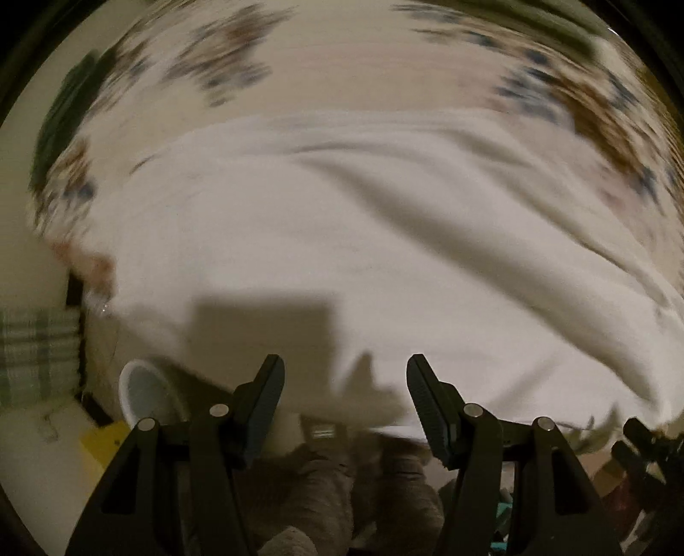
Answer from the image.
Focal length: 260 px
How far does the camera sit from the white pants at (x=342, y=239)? roughly 18.1 cm
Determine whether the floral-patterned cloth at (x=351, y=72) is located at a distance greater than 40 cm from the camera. nope
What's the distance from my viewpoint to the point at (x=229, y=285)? roughly 18.8 cm
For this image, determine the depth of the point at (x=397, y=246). roughly 17.7 cm
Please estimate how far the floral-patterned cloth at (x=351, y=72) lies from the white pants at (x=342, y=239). roughly 16.1 cm
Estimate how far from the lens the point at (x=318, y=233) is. roughly 18.3 cm
